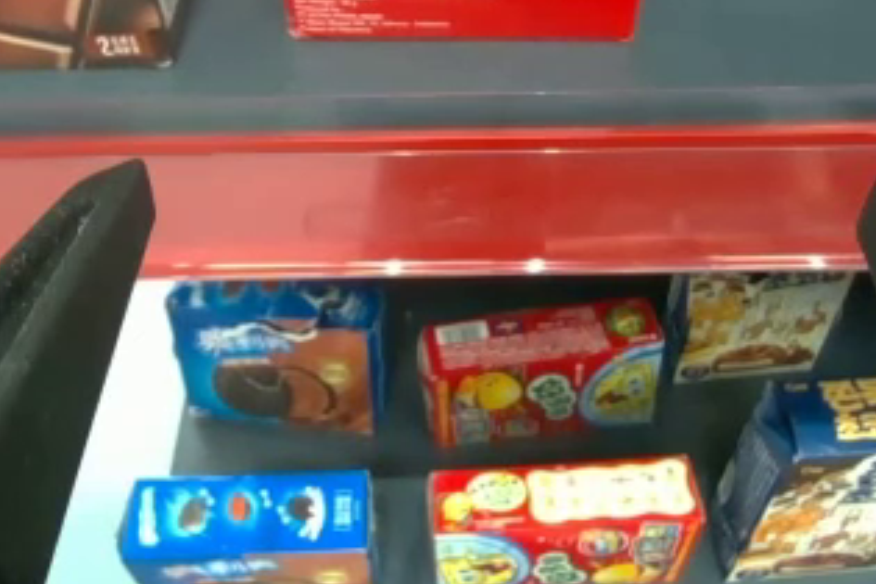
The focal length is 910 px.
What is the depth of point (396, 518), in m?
0.55
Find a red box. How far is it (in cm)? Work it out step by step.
Location: (554, 524)
Edge pixels: (434, 535), (700, 518)
Size in the image = sqrt((700 - 434)^2 + (535 - 518)^2) = 267 px
Physical size: about 14.1 cm
Depth = focal length * physical size / size in the image = 910 * 14.1 / 267 = 48.1 cm
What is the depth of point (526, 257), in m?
0.24
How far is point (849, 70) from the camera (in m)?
0.23
